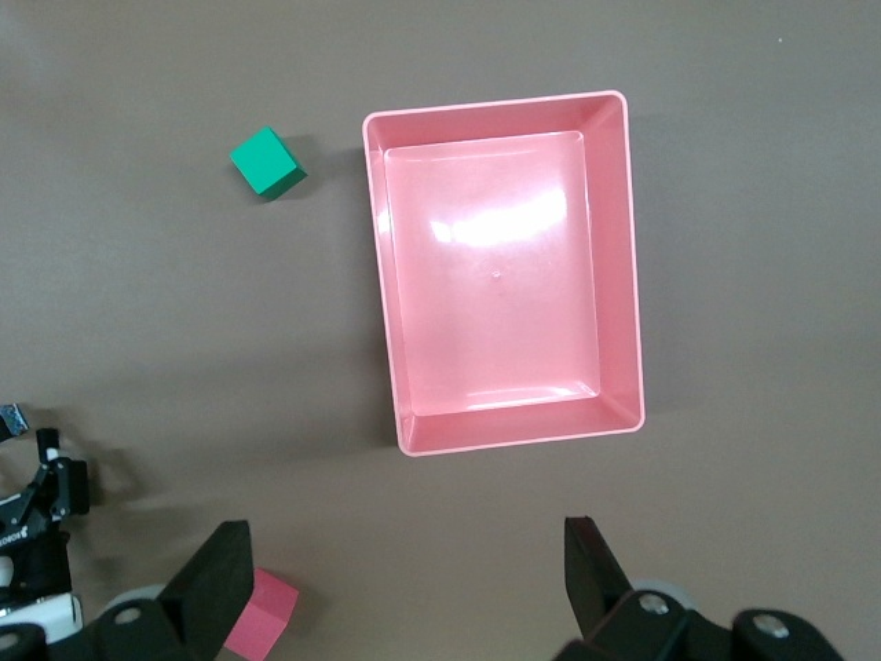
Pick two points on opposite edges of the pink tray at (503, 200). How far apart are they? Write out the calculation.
True size ≈ 32.2 cm
Opposite edges: (493, 103), (524, 442)
Apparent size = sqrt((524 - 493)^2 + (442 - 103)^2) = 340 px
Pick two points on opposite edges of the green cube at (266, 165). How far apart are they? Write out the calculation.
True size ≈ 5.1 cm
Opposite edges: (246, 180), (287, 150)
Apparent size = sqrt((287 - 246)^2 + (180 - 150)^2) = 51 px
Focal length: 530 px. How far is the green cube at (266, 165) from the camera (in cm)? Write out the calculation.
Distance = focal length * true size / apparent size = 530 * 5.1 / 51 = 53.0 cm
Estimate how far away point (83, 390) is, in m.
0.592
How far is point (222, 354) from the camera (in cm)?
59.3
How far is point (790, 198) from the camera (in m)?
0.590
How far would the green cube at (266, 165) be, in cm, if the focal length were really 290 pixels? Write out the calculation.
Distance = focal length * true size / apparent size = 290 * 5.1 / 51 = 29.0 cm
